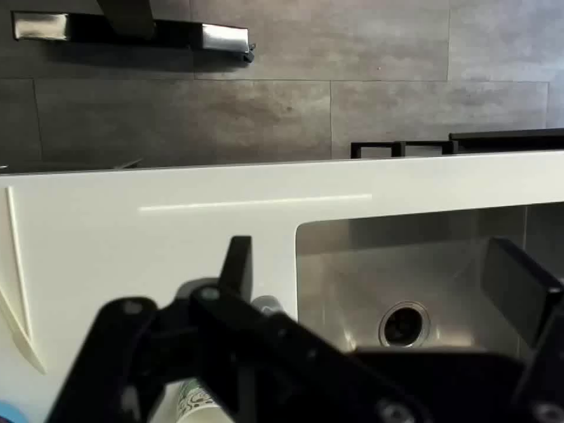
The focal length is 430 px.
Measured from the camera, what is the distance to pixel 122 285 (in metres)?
0.571

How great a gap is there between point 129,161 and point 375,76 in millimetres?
892

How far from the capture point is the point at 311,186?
0.616 metres

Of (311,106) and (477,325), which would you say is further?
(311,106)

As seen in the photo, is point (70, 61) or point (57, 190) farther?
point (70, 61)

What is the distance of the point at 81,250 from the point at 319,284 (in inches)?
17.30

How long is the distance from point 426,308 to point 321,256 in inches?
10.97

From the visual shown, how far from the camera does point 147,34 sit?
1280mm

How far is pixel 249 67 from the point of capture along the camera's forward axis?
1.430 m

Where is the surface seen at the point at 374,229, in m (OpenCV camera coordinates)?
(0.181, 0.035, 0.842)

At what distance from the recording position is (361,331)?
88.0cm

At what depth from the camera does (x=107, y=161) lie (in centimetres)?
137.5

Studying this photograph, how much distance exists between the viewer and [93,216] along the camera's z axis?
55.1 cm

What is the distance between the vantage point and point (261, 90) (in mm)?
1448

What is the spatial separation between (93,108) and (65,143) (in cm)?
13.8

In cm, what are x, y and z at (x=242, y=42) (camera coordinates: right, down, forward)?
(-12.5, -53.4, 136.1)
